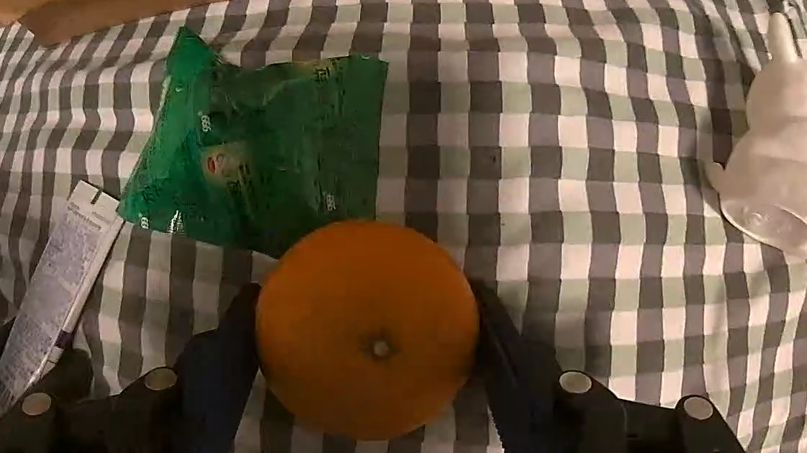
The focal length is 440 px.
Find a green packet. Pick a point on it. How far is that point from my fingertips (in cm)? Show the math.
Where the fingertips would meet: pixel (373, 294), depth ~ 12.9 cm
Green packet: pixel (250, 159), depth ~ 12.5 cm
Ahead = object depth - fingertip depth = 12.5 - 12.9 = -0.4 cm
Right of the fingertips ~ -3.6 cm
Down from the fingertips ~ -4.0 cm
Total distance = sqrt(ahead**2 + right**2 + down**2) = sqrt((-0.4)**2 + (-3.6)**2 + (-4.0)**2) = 5.4 cm
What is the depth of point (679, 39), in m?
0.138
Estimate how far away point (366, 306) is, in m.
0.093
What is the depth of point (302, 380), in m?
0.090
